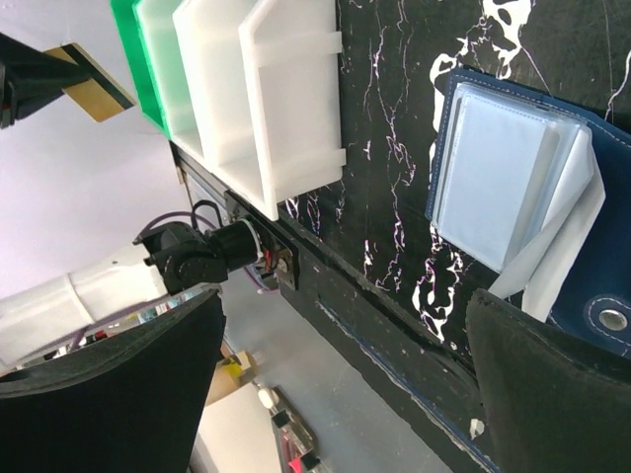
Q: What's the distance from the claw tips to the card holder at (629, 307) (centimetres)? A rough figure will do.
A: 11
